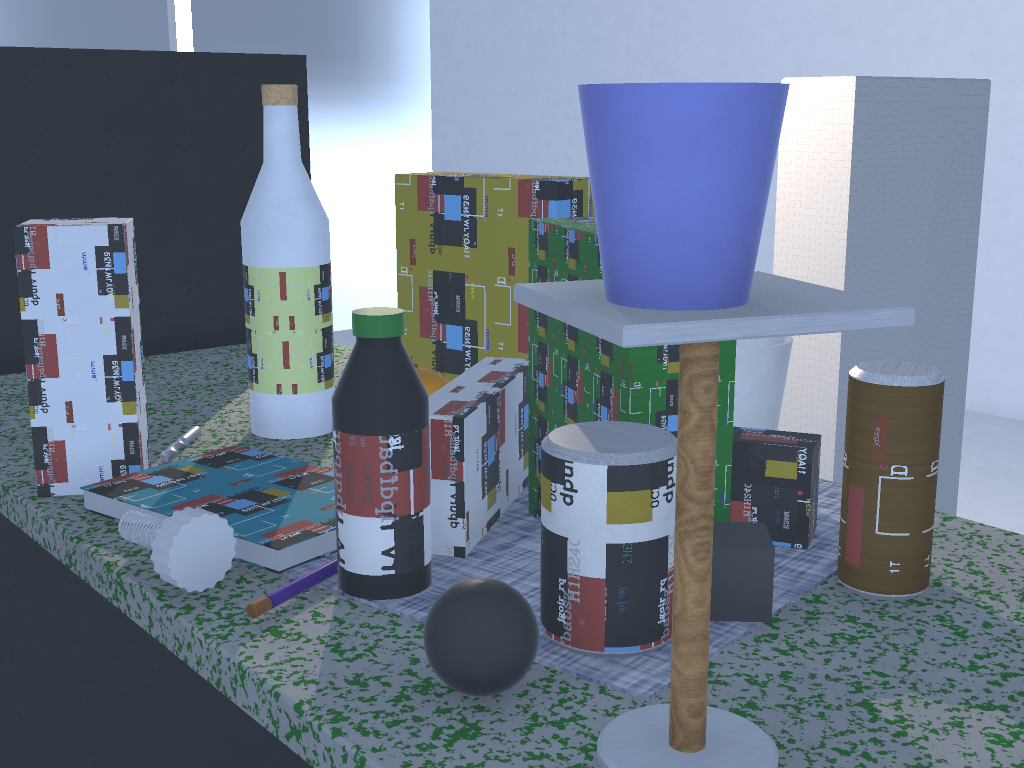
Input: Report the depth value at the box @ (x=82, y=350). Give it in cm.
Output: 89.2 cm
Input: Report the depth value at the spot at pixel (x=621, y=623). Give it in cm.
Output: 62.7 cm
Input: Report the depth value at the pen @ (x=292, y=589). Give it in cm.
Output: 71.0 cm
Input: Report the depth value at the can @ (x=890, y=478). Give it in cm.
Output: 69.6 cm
